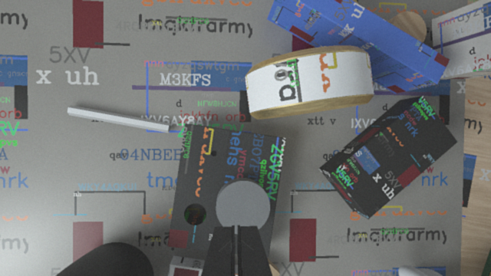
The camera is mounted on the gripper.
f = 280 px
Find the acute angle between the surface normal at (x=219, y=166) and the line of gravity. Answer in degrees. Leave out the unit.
0
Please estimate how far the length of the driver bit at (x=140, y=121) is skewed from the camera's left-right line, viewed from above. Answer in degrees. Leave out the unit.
10
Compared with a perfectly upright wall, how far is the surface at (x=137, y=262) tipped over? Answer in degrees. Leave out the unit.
5
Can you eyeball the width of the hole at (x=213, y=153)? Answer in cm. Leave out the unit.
0.4
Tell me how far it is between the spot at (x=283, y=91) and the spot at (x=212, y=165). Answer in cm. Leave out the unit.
8.5
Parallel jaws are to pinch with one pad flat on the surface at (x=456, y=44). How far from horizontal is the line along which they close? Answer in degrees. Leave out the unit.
17
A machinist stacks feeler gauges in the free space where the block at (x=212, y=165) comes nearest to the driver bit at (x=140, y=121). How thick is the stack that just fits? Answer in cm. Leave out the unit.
1.4
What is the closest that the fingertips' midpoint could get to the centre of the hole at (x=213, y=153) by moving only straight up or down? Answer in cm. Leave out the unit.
2.8
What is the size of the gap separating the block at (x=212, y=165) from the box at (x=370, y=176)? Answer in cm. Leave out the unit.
3.7
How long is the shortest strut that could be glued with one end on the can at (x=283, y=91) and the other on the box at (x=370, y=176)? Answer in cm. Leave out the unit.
3.0
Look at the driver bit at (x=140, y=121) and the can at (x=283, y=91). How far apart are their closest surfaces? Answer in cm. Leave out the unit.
6.9
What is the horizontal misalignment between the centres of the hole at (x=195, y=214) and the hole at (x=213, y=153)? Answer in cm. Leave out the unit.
4.9
